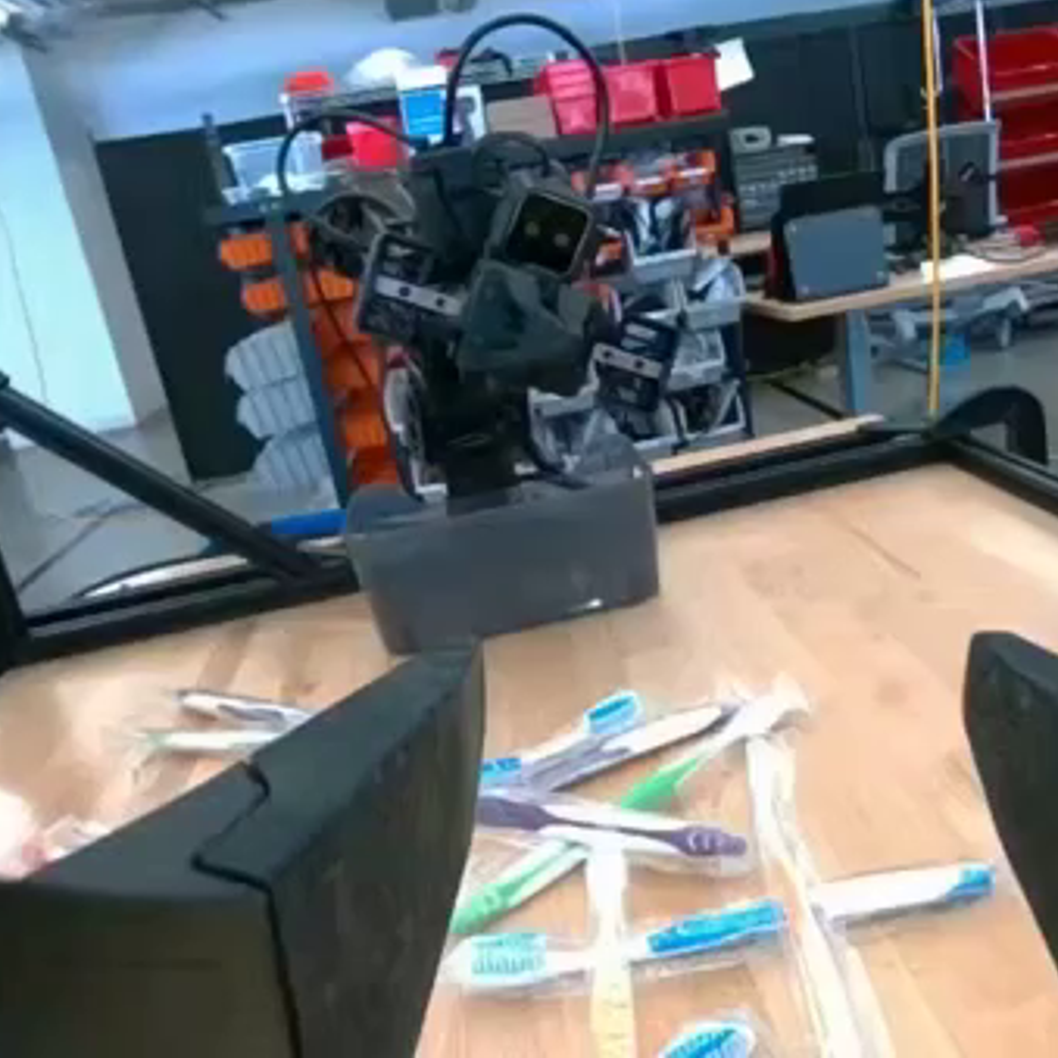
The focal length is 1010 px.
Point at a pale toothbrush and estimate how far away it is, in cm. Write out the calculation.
Pixel: (928, 887)
Opposite edges: (817, 906), (992, 876)
Apparent size = √((992 − 817)² + (906 − 876)²) = 178 px
Actual size ≈ 6.1 cm
Distance from the camera = focal length × actual size ÷ apparent size = 1010 × 6.1 ÷ 178 = 34.6 cm
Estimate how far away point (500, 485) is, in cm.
70.5
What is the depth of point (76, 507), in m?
4.522
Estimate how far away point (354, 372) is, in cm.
278.7
